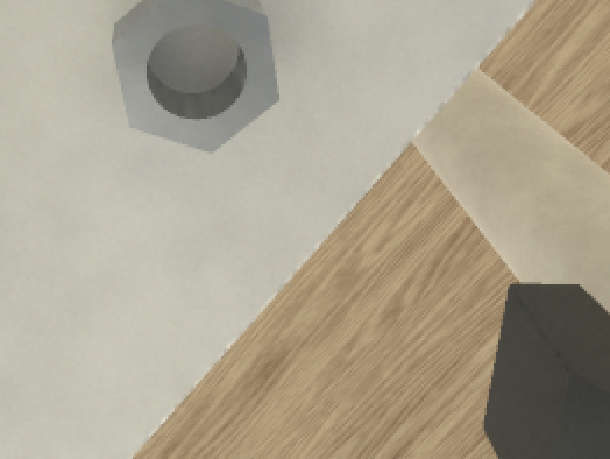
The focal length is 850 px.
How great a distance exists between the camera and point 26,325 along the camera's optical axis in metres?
0.212

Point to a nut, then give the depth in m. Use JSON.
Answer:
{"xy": [217, 103], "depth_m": 0.181}

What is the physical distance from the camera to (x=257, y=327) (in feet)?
4.198

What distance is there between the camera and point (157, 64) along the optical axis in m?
0.186

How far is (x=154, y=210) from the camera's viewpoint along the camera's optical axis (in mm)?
203

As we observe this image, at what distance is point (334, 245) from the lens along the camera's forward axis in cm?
123.6

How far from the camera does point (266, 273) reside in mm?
216

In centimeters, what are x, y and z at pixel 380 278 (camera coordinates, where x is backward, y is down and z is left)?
(-127.4, 6.7, -10.4)

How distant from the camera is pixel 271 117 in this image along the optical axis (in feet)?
0.644

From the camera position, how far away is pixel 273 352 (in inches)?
51.38
